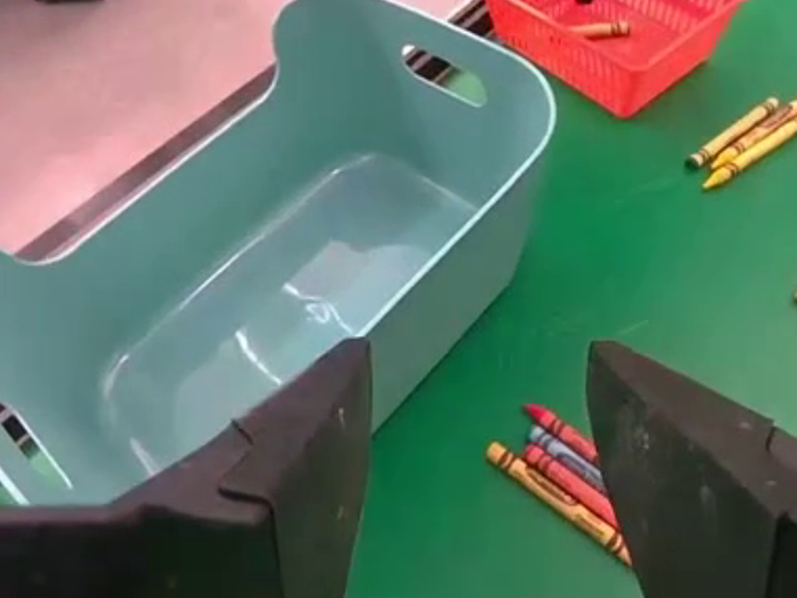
Operator: How deep is the blue crayon at (542, 440) relative to the fingertips, in the gripper's pointing direction in cm? No need to be exact. Spell it out.
Robot: Nineteen centimetres
Operator: Compute the distance from the fingertips to the yellow crayon at (505, 461). [cm] No need to be exact. Spell it out.
Robot: Twenty-four centimetres
Operator: Along the direction of approach, how far does the orange basket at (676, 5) lie ahead of the tips in cm? No need to be exact. Spell it out.
Robot: Forty-one centimetres
Operator: Range to the teal bin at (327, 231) in cm? No need to be exact. Spell it out.
Robot: Forty-three centimetres
Operator: To line the hand up with the blue crayon at (542, 440), how far left or right, and how far up or down in cm? No need to be exact. Spell it out.
Robot: Right five centimetres / down fifteen centimetres
Operator: Figure out if the end effector must move up or down in its own image frame to point at the orange basket.
Robot: Up
